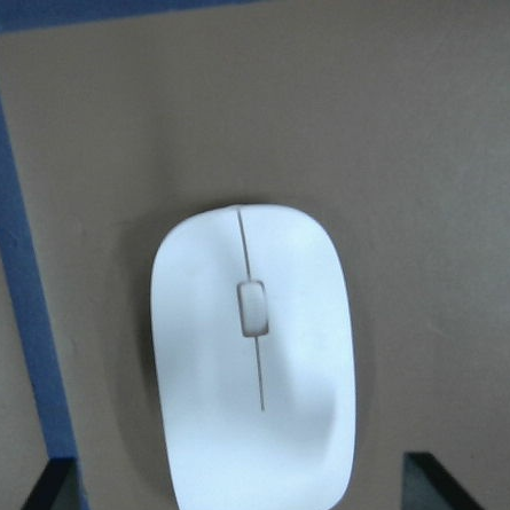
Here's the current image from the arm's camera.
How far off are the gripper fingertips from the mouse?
around 4.4 cm
